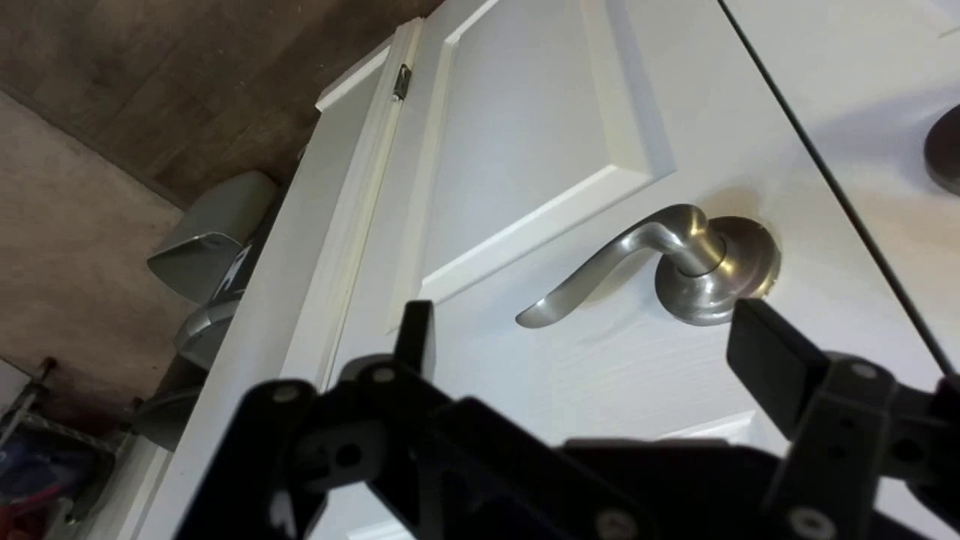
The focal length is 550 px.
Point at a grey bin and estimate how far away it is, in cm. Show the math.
Pixel: (198, 250)
Opposite edges: (171, 288), (263, 173)
Size in pixels = √((263 − 171)² + (288 − 173)²) = 147 px
Actual size ≈ 35.7 cm
Distance = focal length × actual size / size in pixels = 550 × 35.7 / 147 = 133.6 cm
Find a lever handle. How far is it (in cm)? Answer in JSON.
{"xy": [718, 267], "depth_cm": 28.1}
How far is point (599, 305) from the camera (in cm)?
34.8
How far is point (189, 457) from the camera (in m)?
0.650
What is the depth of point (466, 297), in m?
0.459
